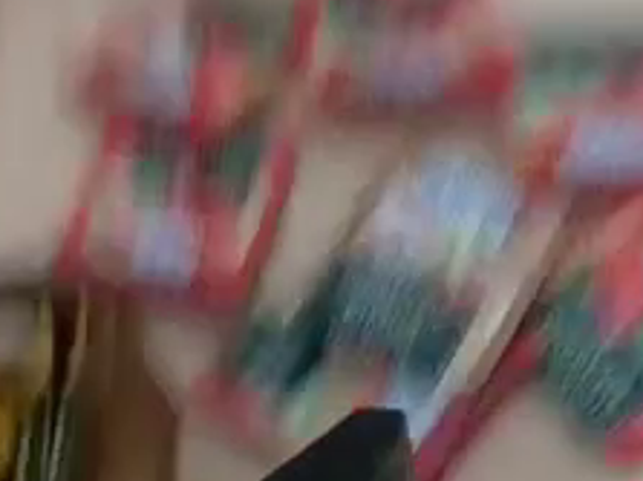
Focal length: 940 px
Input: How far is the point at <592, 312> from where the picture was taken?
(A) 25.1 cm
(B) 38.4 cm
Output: (A)
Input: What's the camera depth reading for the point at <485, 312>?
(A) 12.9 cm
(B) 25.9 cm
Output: (B)
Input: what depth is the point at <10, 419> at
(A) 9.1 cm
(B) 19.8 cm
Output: (B)
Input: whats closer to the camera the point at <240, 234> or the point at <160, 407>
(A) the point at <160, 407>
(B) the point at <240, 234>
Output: (A)
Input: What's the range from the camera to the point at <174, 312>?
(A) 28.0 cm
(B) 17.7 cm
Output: (A)
